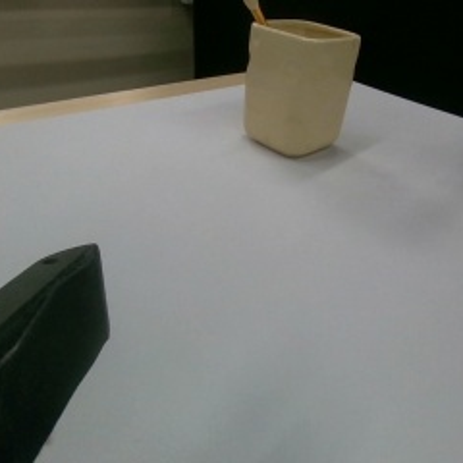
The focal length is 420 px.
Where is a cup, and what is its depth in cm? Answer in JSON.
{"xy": [303, 53], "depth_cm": 35.0}
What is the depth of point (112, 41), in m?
1.518
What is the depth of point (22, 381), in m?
0.064
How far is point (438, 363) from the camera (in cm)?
22.2
